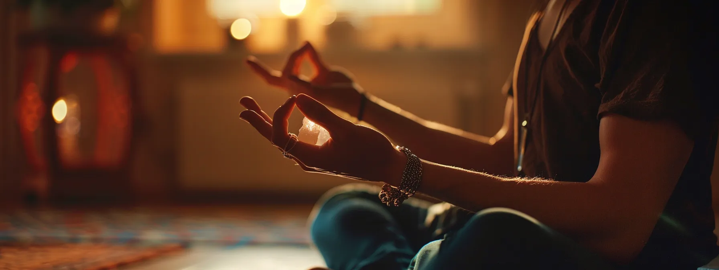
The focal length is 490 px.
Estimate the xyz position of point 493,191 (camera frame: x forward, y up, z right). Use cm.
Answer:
(50, -6, 14)

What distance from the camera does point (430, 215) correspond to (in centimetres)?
80

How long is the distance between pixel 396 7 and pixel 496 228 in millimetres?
2415

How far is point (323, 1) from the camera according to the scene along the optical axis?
2729 millimetres

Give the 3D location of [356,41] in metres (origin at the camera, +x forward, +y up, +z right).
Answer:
(2.66, 0.51, -0.02)

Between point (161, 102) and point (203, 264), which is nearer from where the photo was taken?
point (203, 264)

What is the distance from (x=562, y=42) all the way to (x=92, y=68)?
2465 mm

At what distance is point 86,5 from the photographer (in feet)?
7.50

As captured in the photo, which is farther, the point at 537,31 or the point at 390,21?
the point at 390,21

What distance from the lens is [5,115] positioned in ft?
8.38

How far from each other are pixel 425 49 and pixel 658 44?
6.78 ft

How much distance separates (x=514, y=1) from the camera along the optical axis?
2.50 m

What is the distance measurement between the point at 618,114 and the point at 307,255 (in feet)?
2.98

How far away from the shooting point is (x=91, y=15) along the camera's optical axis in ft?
7.55

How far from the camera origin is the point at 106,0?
2.30m

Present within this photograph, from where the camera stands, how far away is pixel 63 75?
2.30 m

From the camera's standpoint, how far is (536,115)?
63 centimetres

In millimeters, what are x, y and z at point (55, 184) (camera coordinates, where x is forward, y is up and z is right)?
(2312, -233, -1428)

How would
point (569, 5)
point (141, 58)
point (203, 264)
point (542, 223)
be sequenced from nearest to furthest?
point (542, 223) < point (569, 5) < point (203, 264) < point (141, 58)

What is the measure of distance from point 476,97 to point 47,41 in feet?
6.78

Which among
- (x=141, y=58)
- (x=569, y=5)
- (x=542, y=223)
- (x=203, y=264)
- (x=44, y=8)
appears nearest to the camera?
(x=542, y=223)

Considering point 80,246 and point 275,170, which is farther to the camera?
point 275,170

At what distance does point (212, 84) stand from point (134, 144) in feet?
1.74
